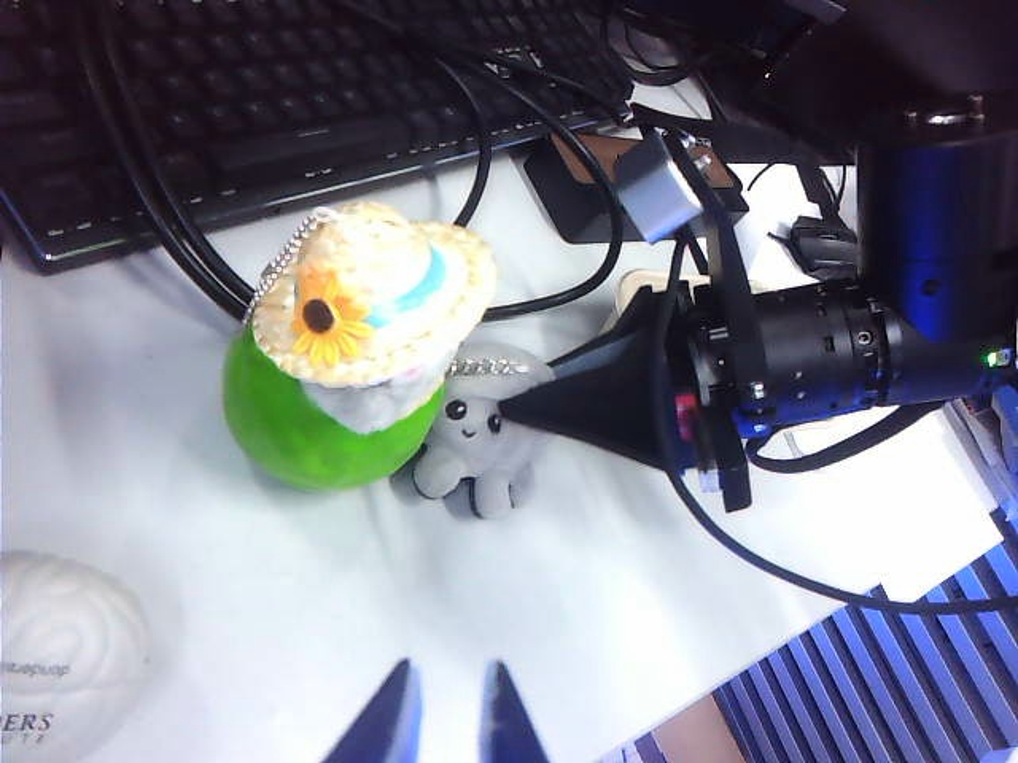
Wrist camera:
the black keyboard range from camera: 34 centimetres
